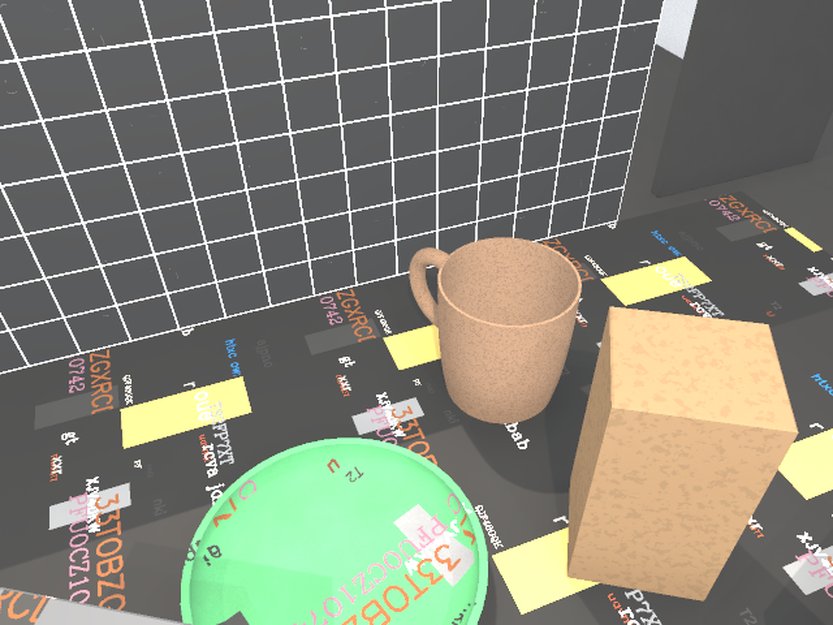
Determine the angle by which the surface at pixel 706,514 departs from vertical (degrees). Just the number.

0

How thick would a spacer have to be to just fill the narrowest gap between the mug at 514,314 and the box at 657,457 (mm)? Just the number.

39

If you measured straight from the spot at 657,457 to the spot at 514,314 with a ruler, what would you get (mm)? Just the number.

174

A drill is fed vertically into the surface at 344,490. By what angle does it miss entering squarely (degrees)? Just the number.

0

